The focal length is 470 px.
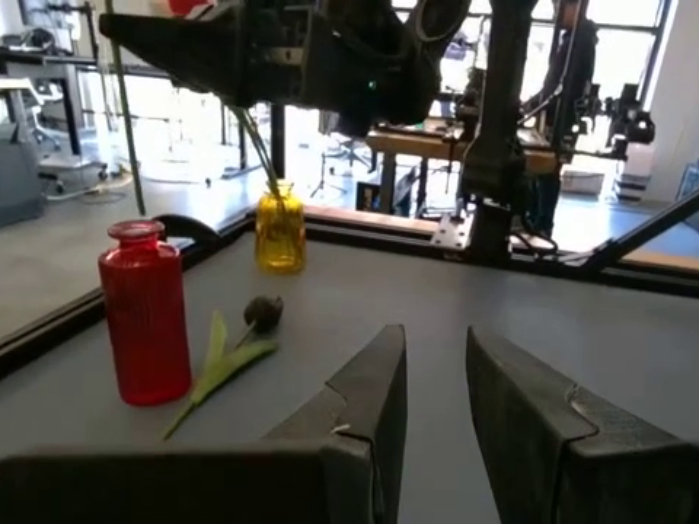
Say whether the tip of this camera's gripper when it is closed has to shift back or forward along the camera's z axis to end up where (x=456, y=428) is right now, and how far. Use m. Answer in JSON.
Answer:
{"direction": "forward", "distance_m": 0.242}

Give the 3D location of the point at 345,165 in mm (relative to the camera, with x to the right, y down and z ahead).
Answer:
(-22, -820, 4029)

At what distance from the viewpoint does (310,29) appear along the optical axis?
0.285 meters

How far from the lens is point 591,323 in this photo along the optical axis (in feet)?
1.675

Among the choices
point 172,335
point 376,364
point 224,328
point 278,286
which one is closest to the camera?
point 376,364

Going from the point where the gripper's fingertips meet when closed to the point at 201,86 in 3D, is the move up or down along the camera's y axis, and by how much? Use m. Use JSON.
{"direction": "up", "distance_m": 0.139}

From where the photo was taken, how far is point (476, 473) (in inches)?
12.20

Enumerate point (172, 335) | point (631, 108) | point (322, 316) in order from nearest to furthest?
point (172, 335), point (322, 316), point (631, 108)

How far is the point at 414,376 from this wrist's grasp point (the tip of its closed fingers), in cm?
31.7

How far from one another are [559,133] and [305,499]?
2057 millimetres

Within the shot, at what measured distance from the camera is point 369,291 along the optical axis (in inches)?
22.22

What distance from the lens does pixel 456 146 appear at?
184.6 cm

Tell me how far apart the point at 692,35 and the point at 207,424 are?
17.109 feet

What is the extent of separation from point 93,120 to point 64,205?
1116mm

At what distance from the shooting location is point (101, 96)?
4267mm

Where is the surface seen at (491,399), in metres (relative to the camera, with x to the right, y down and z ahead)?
(0.026, 0.025, 0.082)

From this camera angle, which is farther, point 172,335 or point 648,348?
point 648,348

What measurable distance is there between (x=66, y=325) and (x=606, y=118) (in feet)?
6.996

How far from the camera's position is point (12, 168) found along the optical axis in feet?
10.128

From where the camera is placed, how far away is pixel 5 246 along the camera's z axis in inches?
111.45

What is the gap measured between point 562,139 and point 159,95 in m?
3.914

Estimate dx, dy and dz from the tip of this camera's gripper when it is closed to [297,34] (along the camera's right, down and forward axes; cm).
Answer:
(-5.3, -16.6, 19.9)

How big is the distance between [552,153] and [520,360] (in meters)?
1.942

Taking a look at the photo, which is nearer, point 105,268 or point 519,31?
point 105,268

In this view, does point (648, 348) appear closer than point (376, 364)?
No

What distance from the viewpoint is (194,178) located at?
14.120ft

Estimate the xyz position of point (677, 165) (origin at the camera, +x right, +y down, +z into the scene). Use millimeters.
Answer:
(3160, -935, 4246)
